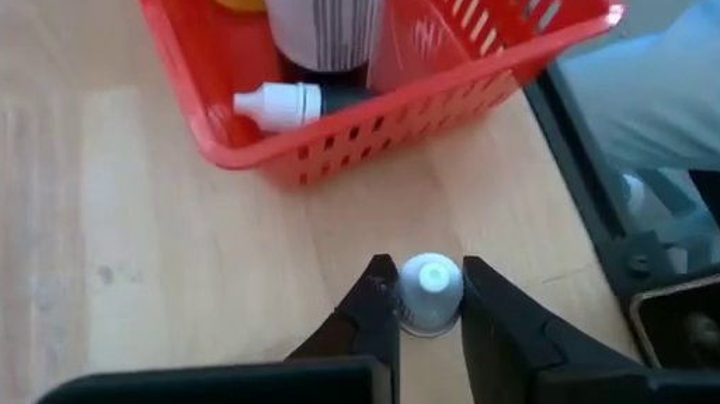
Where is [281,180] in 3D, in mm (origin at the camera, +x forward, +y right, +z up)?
(149, -25, 7)

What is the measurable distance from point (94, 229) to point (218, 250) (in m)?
0.039

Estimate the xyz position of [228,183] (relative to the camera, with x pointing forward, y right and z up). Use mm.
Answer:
(153, -43, 6)

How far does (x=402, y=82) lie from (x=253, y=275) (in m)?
0.087

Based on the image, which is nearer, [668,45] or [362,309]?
[362,309]

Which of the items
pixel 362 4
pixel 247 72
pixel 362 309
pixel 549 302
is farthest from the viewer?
pixel 247 72

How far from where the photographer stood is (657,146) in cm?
48.4

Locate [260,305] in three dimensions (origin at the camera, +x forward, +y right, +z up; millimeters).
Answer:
(140, -30, -31)

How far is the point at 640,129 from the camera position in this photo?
0.482 metres

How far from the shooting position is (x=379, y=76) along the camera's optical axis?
0.555ft

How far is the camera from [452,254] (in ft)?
0.485

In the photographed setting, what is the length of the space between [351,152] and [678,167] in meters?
0.523

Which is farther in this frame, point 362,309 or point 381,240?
point 381,240

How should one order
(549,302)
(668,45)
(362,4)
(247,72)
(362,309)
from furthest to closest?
(668,45)
(247,72)
(549,302)
(362,4)
(362,309)

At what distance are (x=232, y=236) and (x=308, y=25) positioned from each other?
0.225ft

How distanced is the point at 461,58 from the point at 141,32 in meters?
0.121

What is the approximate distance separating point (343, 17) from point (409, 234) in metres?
0.070

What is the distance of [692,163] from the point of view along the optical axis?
486 millimetres

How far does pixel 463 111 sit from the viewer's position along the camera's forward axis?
0.147m

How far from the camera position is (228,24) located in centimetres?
17.3

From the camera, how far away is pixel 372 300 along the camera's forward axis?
8.1 centimetres

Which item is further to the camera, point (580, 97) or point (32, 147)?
point (580, 97)

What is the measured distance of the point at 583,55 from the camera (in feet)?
1.713
